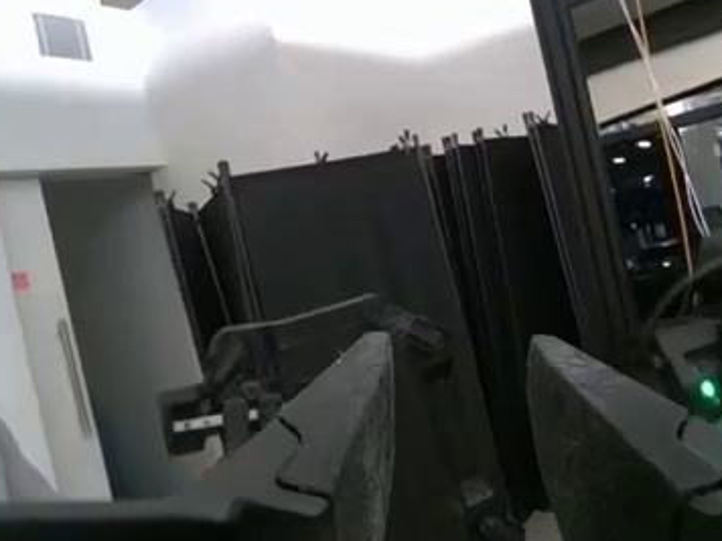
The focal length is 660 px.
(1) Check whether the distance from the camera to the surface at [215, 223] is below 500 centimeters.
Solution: yes
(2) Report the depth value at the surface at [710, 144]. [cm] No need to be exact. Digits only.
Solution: 335
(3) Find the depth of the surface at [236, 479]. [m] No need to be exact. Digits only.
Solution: 0.06
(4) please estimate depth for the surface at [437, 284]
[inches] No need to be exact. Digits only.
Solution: 112
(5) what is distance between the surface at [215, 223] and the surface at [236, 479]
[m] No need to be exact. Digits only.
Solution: 2.63
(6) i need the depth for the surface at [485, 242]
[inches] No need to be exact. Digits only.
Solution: 117
